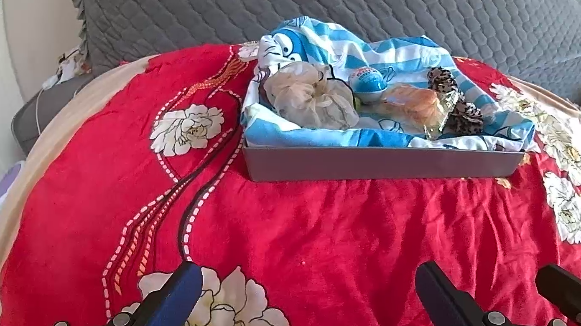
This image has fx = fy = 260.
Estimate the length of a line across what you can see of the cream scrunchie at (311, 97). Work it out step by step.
Real size ~ 8.4 cm
Edges: (265, 92), (353, 97)
Size in pixels = sqrt((353 - 265)**2 + (97 - 92)**2) = 88 px
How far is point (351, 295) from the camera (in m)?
0.163
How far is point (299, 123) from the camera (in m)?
0.218
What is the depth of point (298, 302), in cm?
15.8
